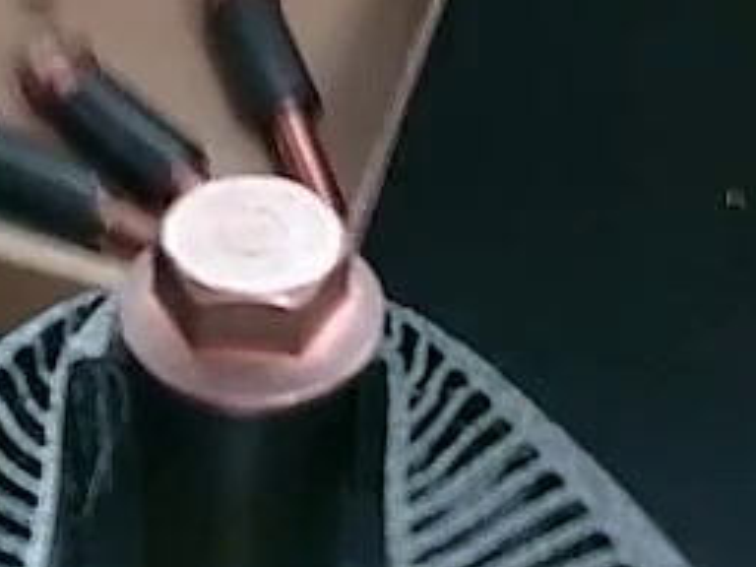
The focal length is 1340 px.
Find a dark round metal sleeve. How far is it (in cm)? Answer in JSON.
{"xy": [240, 491], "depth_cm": 11.8}
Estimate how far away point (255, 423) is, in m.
0.114
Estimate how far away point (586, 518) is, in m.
0.095
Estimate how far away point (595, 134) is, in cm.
33.5
